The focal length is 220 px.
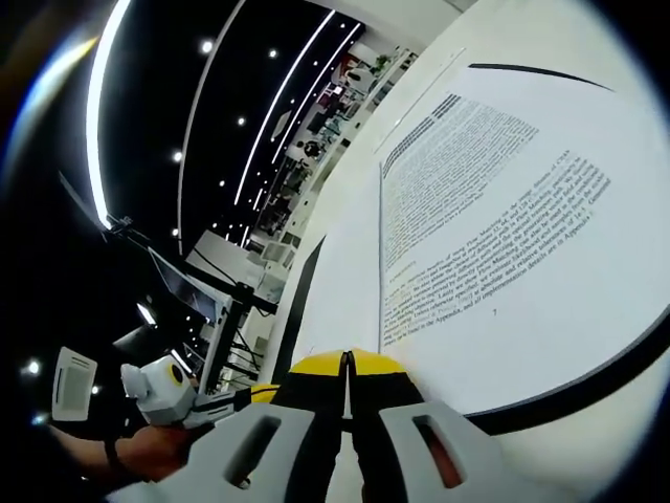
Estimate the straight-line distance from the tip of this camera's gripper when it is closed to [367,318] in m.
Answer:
0.029

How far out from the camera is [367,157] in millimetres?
432

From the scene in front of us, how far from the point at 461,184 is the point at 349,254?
0.149 meters

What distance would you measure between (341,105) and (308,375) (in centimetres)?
478.7

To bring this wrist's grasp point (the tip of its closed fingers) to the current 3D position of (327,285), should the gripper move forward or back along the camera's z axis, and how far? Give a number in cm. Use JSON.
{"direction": "forward", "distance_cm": 13.8}

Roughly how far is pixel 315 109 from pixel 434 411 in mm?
6247

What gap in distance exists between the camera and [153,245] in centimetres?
38.9

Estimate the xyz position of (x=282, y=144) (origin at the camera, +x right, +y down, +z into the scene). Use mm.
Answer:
(-1632, -2982, 5175)

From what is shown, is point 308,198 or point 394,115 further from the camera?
point 308,198

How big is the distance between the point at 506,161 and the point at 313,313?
9.60 inches

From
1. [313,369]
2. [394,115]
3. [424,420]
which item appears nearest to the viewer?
[424,420]

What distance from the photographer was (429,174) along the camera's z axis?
147 millimetres

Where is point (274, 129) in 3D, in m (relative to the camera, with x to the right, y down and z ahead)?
(-1.839, -3.394, 5.008)

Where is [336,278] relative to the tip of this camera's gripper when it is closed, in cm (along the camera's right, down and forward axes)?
(-1.2, -3.8, 11.5)

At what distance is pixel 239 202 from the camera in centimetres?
500.5

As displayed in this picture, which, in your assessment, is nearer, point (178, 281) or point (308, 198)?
point (178, 281)

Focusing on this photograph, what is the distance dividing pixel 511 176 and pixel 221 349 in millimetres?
577

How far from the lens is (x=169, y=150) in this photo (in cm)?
205.5

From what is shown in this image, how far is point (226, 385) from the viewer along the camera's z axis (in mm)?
1268

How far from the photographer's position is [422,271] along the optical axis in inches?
4.40

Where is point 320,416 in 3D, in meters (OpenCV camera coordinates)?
(-0.007, 0.051, 0.057)

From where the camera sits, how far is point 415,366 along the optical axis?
3.33 inches

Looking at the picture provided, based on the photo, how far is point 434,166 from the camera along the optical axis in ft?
0.476

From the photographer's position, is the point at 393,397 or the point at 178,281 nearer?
the point at 393,397

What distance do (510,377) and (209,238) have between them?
5323 mm

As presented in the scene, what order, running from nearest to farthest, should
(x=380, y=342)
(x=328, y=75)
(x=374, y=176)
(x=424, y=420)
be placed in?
(x=424, y=420) < (x=380, y=342) < (x=374, y=176) < (x=328, y=75)

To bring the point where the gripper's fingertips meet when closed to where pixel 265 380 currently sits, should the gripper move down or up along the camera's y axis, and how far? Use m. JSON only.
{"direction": "down", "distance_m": 0.176}
